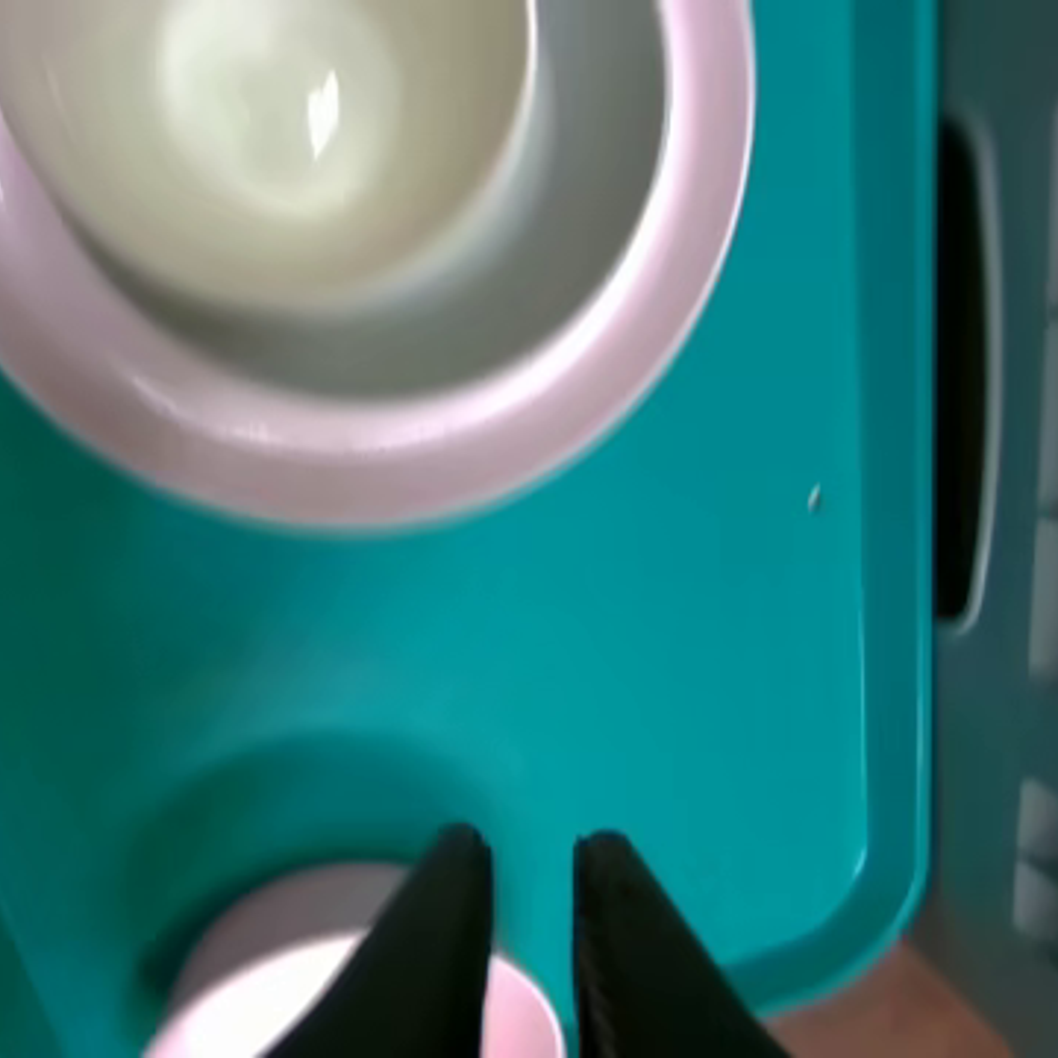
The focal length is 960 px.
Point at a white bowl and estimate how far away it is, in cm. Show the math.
Pixel: (274, 142)
Endpoints: (27, 157), (524, 157)
Span in the image = 524 - 27 = 497 px
Real span ≈ 10.9 cm
Depth = focal length * real span / span in the image = 960 * 10.9 / 497 = 21.1 cm
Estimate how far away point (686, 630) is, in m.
0.295
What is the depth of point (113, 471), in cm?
23.4
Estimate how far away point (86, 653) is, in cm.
24.8
